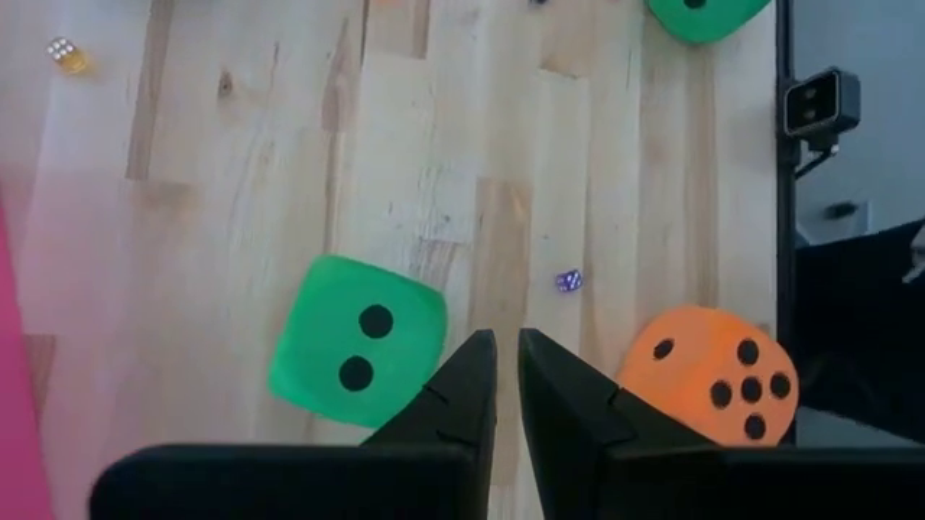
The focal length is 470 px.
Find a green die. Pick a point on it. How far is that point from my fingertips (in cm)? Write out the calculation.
Where the fingertips would meet: at (509, 346), depth: about 11.0 cm
Green die: at (364, 331), depth: about 23.1 cm
Forward = object depth - fingertip depth = 23.1 - 11.0 = 12.1 cm
Right of the fingertips: about -6.0 cm
Down from the fingertips: about 1.4 cm
Distance = sqrt(forward^2 + right^2 + down^2) = sqrt(12.1^2 + (-6.0)^2 + 1.4^2) = 13.6 cm
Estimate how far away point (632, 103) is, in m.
0.38
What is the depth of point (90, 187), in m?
0.27
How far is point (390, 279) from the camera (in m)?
0.24
